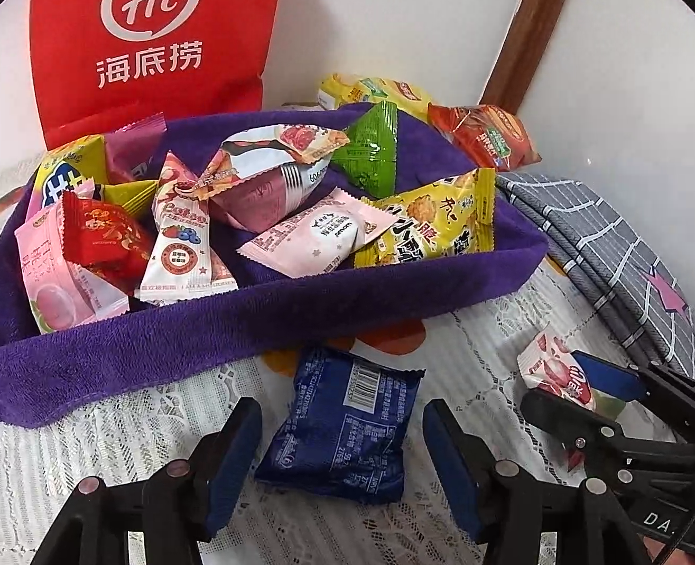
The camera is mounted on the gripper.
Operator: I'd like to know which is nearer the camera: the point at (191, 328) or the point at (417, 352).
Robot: point at (191, 328)
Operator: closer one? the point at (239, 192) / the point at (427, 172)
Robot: point at (239, 192)
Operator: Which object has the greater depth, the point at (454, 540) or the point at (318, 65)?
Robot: point at (318, 65)
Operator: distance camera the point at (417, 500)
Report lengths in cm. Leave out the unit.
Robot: 10.4
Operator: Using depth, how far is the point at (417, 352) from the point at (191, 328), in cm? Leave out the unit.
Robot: 10.4
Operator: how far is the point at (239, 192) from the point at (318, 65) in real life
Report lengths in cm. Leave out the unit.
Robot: 35.6
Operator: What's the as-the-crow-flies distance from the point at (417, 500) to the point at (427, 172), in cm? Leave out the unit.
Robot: 24.2
